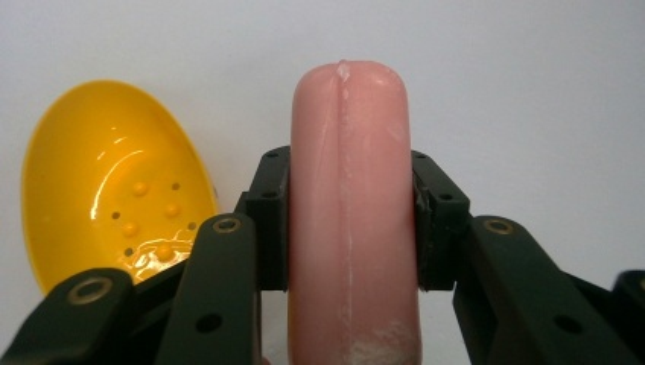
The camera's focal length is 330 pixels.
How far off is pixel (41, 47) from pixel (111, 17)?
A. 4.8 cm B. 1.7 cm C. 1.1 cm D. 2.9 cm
A. 4.8 cm

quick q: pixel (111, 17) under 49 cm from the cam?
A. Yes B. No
A. Yes

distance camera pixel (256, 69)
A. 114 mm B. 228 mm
B. 228 mm

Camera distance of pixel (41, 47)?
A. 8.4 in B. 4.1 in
A. 8.4 in

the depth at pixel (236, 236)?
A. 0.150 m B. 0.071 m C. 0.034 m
B. 0.071 m

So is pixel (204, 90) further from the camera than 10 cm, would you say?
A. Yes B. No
A. Yes

